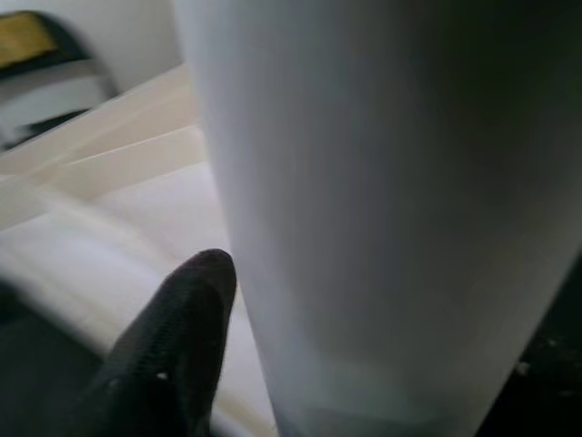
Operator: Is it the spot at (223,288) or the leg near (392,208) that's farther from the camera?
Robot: spot at (223,288)
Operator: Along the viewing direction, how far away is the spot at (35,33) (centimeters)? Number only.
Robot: 80.4
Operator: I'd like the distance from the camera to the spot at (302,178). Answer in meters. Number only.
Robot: 0.053
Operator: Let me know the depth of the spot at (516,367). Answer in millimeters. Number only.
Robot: 63
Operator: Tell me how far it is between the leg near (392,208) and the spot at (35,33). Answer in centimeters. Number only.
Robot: 102.6
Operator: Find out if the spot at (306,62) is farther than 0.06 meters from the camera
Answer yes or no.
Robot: no
